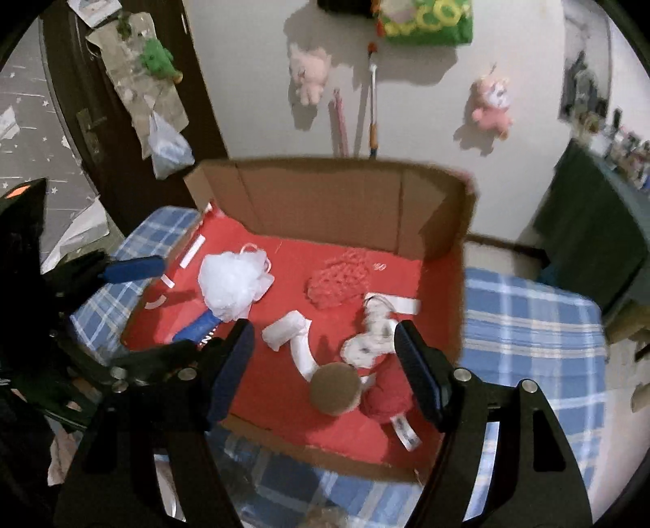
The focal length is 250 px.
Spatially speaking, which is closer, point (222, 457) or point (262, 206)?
point (222, 457)

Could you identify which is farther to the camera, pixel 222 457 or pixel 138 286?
pixel 138 286

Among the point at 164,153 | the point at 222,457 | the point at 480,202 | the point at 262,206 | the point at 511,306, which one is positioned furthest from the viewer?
the point at 480,202

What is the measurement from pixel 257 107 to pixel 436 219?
1.237 metres

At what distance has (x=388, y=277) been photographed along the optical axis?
312 mm

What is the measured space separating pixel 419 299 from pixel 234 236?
28.8 cm

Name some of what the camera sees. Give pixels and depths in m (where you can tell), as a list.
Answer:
- red yarn ball [386,396]: 0.192 m
- cork disc [335,388]: 0.222 m
- cardboard box [333,202]: 0.302 m
- red floor [263,390]: 0.236 m
- pink foam net [339,284]

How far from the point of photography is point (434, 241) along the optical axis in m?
0.286

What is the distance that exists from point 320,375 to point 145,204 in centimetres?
118.2

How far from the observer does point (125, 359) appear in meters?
0.091

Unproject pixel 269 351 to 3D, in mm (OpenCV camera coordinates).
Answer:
(-61, 104, 266)

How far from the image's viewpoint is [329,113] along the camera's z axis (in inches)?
40.67

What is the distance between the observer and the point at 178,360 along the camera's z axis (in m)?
0.110

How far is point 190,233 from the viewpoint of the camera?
0.331 metres

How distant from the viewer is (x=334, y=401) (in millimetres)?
214

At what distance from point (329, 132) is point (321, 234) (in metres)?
0.956

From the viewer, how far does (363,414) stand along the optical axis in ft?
0.682

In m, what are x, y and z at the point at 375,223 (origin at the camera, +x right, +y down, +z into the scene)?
(0.064, -0.044, 0.303)
